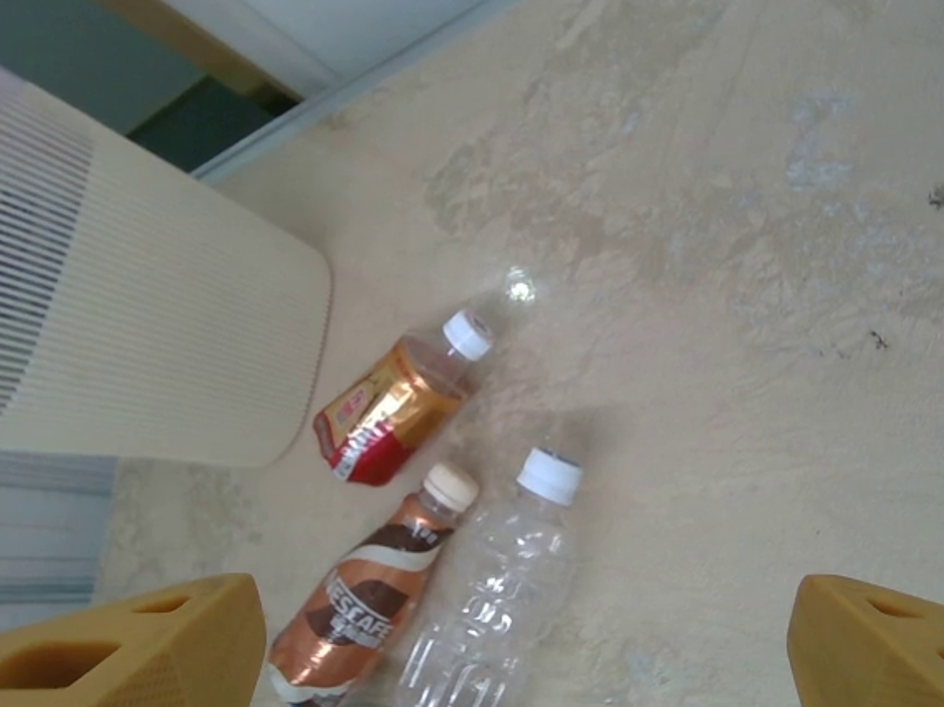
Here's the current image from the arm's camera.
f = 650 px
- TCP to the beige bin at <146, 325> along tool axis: 0.314 m.
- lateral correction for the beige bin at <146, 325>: Left.
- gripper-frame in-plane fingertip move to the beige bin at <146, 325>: Left 0.245 m, down 0.089 m.
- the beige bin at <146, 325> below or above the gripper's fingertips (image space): Above.
